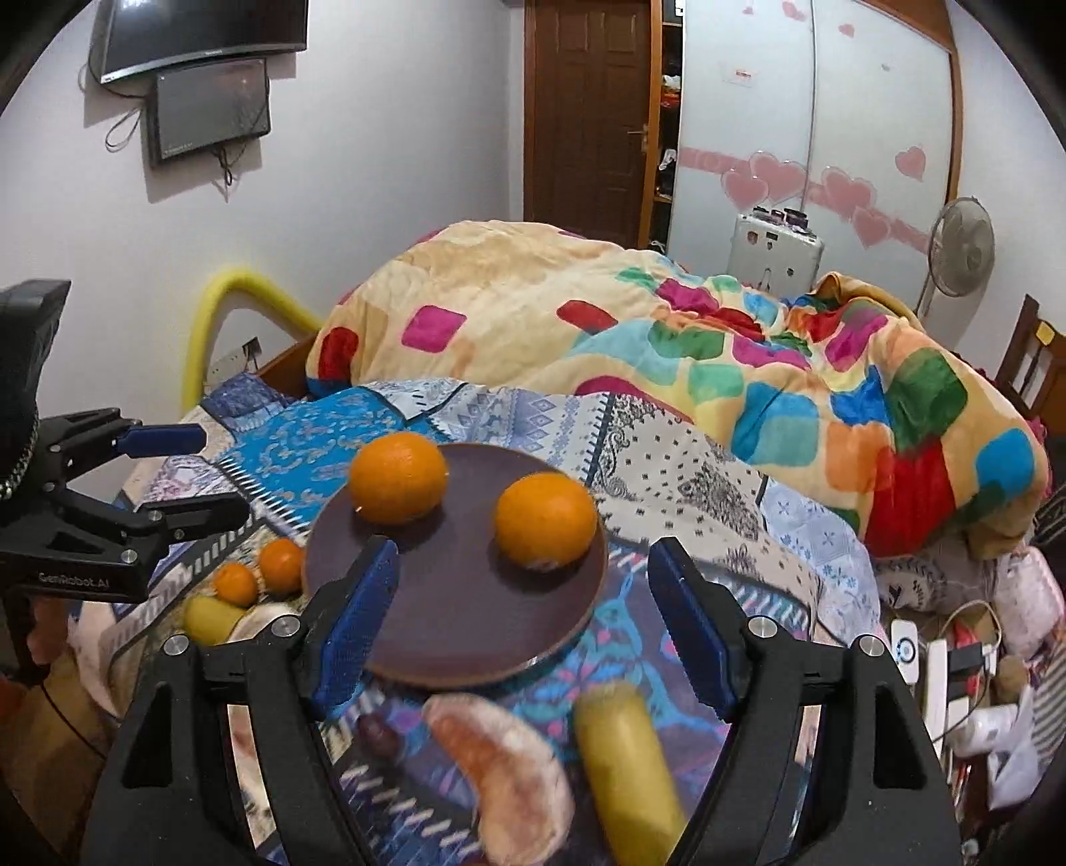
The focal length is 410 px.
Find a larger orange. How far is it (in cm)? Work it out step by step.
Pixel: (398, 476)
Opposite edges: (384, 436), (412, 520)
Size in pixels = sqrt((412 - 384)^2 + (520 - 436)^2) = 89 px
Real size: about 5.7 cm
Distance = focal length * real size / size in pixels = 410 * 5.7 / 89 = 26.3 cm
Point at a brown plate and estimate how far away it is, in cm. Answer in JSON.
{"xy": [472, 617], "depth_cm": 22.4}
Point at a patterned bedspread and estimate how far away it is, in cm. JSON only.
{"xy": [831, 389], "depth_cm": 49.9}
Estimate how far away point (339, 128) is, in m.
1.10
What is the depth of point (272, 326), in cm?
121.3
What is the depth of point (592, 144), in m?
2.02
